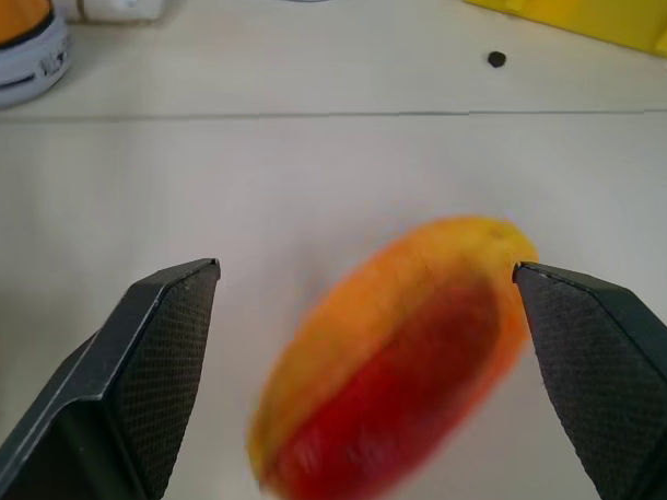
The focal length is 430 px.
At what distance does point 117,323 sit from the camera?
6.6 cm

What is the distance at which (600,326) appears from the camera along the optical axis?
0.07 metres

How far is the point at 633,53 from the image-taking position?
11.69 inches

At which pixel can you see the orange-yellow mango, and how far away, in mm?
(400, 357), 100 mm

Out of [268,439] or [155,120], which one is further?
[155,120]

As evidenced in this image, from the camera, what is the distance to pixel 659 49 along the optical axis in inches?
11.49

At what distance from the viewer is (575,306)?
0.08 m

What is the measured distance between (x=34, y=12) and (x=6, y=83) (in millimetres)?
35

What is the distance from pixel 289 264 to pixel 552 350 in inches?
3.68

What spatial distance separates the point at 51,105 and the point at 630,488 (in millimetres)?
257

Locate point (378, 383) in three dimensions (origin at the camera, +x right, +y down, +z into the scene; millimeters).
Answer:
(10, 30, 98)

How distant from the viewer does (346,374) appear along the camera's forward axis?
98 millimetres

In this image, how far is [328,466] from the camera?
0.09 m

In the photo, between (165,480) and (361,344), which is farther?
(361,344)

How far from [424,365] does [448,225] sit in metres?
0.04

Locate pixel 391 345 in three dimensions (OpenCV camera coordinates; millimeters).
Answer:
(14, 22, 101)

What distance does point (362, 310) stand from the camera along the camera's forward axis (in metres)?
0.11

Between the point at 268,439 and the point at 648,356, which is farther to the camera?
the point at 268,439
